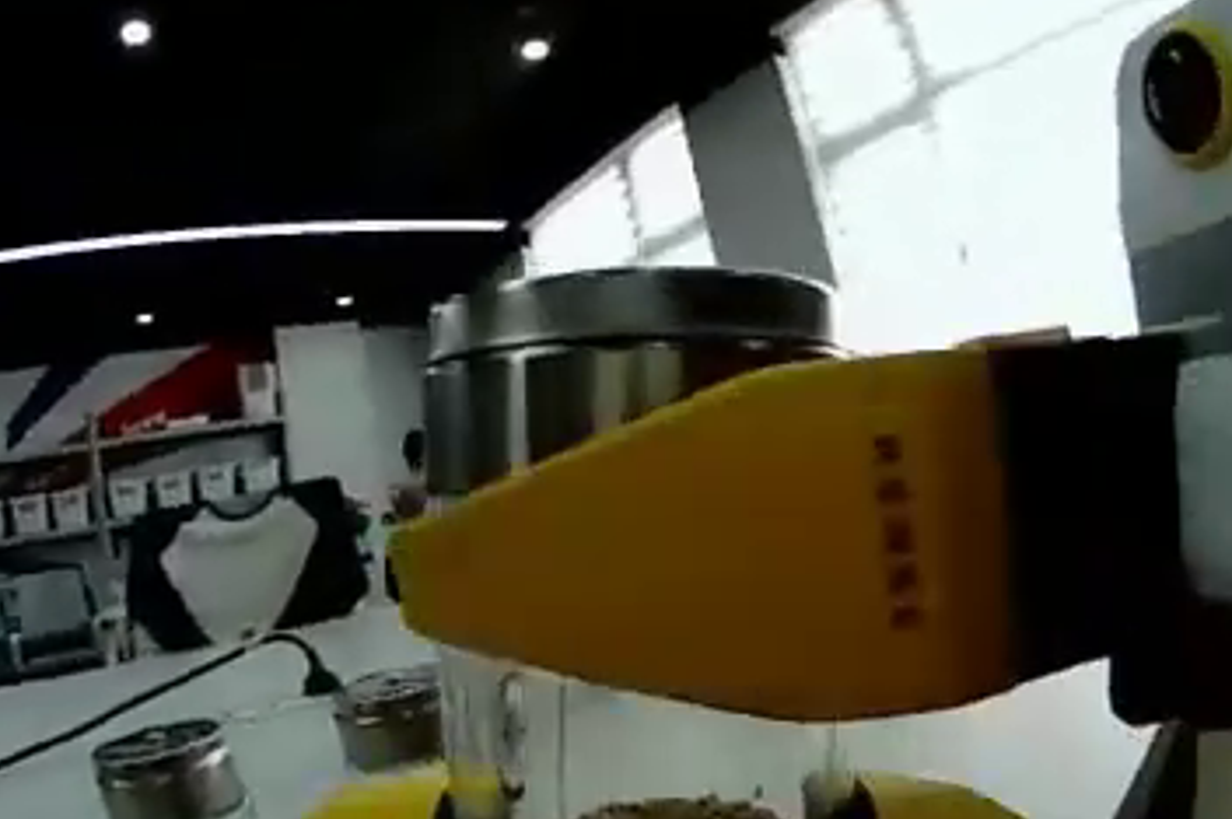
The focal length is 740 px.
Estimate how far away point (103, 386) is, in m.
4.101
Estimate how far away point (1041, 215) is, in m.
2.120
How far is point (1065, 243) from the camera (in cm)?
206.9
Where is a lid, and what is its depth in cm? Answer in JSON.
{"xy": [593, 306], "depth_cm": 6.9}
